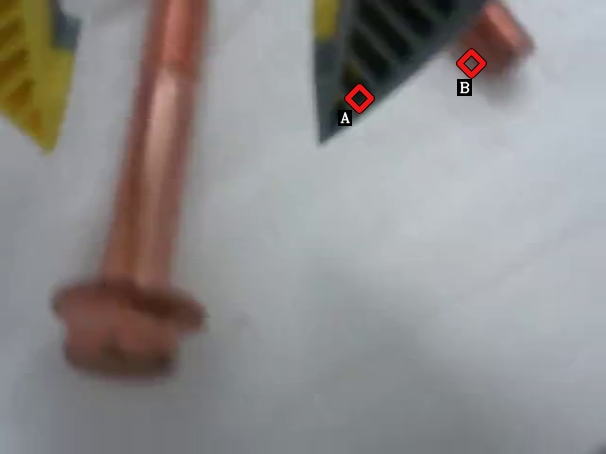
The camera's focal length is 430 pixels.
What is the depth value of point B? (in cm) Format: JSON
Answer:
{"value_cm": 12.3}
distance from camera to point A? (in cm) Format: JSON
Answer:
{"value_cm": 8.5}
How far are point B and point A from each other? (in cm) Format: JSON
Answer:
{"value_cm": 5.7}
